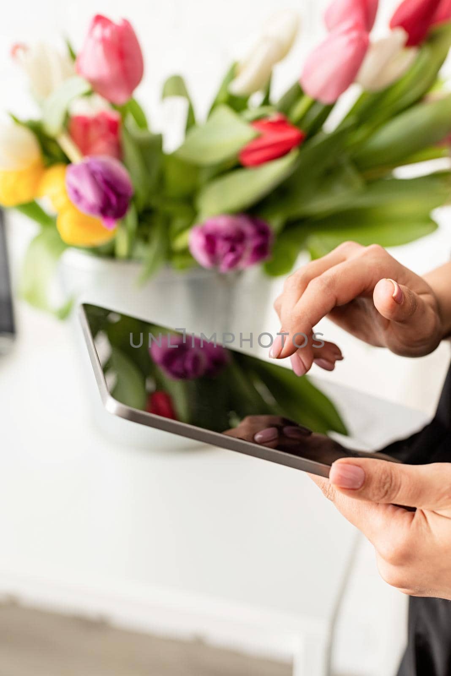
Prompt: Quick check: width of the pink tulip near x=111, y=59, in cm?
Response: 4.7 centimeters

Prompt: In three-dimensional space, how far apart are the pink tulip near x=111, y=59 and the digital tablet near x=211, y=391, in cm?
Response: 24.8 centimeters

